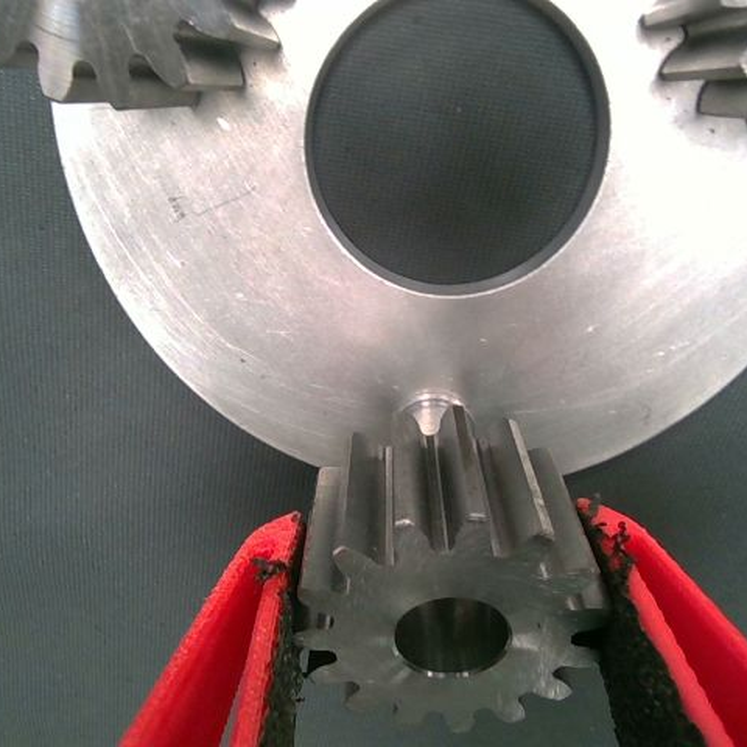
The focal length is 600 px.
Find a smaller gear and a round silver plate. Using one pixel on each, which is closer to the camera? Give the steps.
Smaller gear: pixel (448, 587), depth ≈ 7.5 cm
Round silver plate: pixel (715, 218), depth ≈ 10.5 cm
Comparison: 7.5 < 10.5
Closer: smaller gear
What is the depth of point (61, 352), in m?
0.129
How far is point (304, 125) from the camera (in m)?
0.103
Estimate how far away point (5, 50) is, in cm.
7.3
